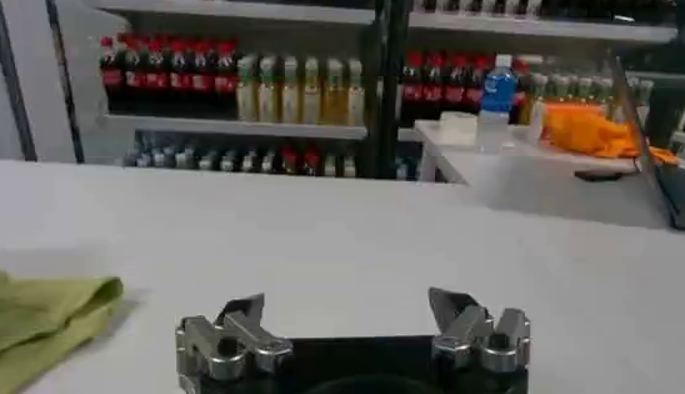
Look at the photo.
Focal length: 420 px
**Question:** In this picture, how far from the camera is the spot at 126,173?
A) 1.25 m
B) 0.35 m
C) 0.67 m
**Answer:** C

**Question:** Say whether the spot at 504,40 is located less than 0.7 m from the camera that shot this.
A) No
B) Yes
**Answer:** A

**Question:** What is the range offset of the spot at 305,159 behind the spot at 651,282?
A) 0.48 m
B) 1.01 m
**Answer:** B

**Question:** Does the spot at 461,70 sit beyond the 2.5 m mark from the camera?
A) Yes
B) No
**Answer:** B

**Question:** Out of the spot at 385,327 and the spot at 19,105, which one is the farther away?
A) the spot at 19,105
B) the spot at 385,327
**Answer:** A

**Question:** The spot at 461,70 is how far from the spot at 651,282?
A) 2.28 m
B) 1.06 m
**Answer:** B

